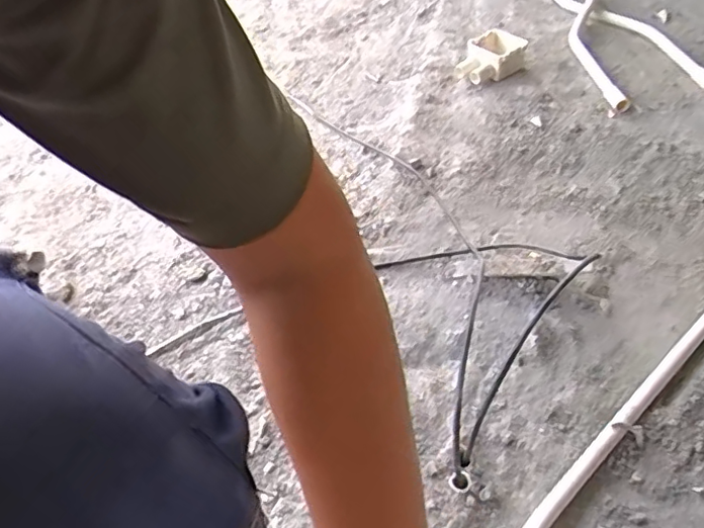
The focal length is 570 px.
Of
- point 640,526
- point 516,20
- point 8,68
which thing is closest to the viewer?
point 8,68

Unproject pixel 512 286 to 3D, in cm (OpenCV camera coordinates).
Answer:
(19.1, 2.7, 67.4)

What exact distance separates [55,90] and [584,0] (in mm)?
1229

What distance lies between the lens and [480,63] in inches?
39.26

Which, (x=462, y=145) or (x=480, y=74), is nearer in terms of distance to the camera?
(x=462, y=145)

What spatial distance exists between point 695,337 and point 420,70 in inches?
27.80

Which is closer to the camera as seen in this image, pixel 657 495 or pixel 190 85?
pixel 190 85

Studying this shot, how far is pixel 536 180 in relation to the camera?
838 mm

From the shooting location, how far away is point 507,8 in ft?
3.900

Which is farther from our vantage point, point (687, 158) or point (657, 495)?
point (687, 158)

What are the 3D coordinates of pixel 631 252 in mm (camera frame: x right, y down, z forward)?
(349, -15, 702)

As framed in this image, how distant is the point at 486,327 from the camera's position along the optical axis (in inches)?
25.58

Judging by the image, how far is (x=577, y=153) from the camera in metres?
0.852

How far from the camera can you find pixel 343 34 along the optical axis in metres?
1.295

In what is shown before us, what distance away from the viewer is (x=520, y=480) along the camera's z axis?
533 mm

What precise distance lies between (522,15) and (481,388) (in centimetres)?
90.4

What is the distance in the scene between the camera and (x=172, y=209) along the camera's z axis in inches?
9.91

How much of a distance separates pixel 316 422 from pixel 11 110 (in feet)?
0.650

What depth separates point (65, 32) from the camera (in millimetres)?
196

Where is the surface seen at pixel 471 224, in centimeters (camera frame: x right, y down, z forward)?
(16.2, -5.4, 76.3)

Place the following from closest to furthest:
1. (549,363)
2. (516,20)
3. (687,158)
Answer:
1. (549,363)
2. (687,158)
3. (516,20)

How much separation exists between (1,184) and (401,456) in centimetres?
90.4

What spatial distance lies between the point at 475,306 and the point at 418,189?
224mm
